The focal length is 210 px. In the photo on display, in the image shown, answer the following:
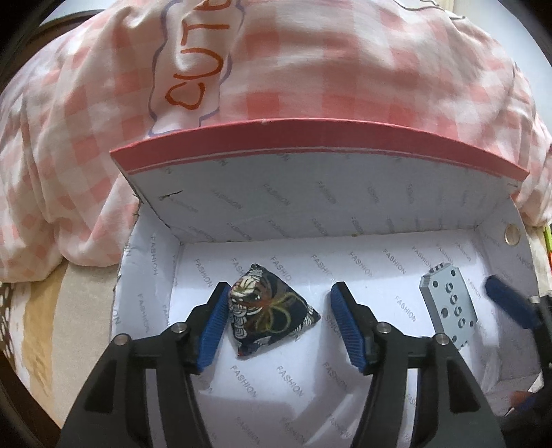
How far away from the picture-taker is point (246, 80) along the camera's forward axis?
8.6 centimetres

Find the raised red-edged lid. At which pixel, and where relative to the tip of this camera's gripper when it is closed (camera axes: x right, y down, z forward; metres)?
(311, 162), offset (0.014, -0.065, -0.041)

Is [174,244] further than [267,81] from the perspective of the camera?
Yes

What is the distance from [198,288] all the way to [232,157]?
90mm

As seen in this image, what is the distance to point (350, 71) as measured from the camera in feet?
0.24

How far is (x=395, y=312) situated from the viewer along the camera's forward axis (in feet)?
0.38

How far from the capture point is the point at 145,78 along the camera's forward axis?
8.4cm

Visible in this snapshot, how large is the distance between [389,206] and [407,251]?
47mm

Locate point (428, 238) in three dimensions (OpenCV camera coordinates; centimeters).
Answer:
(12.1, 0.6, 14.4)

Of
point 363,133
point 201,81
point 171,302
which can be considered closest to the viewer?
point 363,133

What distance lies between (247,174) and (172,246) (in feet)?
0.26

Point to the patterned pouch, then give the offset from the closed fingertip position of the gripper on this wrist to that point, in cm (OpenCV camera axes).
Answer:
(267, 312), offset (-0.6, 0.2, -4.0)

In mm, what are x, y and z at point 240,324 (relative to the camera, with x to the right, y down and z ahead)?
(-19, 44, 91)

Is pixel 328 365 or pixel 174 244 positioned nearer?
pixel 328 365

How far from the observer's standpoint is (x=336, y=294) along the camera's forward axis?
0.11m

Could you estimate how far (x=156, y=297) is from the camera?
4.26 inches

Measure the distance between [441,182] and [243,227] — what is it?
4.98 inches

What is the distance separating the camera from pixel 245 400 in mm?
93

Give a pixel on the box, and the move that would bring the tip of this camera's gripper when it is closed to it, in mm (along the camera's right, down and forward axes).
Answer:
(152, 276), offset (-75, -8, -25)

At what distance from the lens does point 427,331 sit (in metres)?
0.11

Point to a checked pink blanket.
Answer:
(86, 145)
